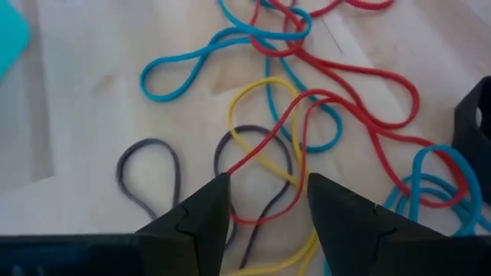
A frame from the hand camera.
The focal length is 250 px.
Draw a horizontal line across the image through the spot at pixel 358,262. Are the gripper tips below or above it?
above
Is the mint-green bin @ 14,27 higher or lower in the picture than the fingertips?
higher
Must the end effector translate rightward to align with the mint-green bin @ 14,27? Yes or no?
no
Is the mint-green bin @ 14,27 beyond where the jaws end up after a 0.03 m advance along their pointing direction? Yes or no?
yes
